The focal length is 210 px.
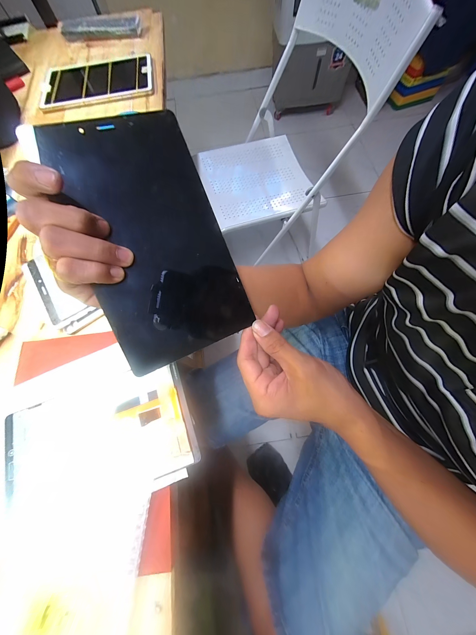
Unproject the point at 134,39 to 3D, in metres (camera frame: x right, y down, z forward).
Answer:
(-0.243, -0.651, 0.501)

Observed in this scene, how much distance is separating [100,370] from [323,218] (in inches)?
51.04

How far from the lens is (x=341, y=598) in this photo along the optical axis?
12.10 inches

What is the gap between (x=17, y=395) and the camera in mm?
248

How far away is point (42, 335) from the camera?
0.943ft

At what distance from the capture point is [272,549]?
0.370 metres

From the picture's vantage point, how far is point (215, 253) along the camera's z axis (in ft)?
0.654

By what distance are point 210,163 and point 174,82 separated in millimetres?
1053

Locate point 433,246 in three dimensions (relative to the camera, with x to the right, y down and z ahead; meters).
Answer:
(0.154, -0.056, 0.168)

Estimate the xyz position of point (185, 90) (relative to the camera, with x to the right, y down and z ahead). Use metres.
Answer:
(-0.323, -1.402, 1.320)

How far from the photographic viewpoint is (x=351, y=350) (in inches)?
14.69

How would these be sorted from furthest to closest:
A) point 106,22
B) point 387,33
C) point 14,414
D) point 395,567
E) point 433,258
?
point 106,22 > point 387,33 > point 395,567 > point 14,414 > point 433,258

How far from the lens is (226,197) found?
28.09 inches

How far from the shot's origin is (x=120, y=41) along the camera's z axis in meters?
0.506

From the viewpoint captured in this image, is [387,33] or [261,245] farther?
[261,245]

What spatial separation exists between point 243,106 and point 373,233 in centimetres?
147.5

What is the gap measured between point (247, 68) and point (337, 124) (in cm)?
61.4

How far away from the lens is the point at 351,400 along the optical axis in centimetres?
17.9

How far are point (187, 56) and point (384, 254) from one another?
1.651 m

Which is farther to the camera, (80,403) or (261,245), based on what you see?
(261,245)

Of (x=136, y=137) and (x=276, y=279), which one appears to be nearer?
(x=136, y=137)

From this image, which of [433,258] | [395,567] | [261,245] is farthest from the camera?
[261,245]

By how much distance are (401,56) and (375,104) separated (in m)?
0.064
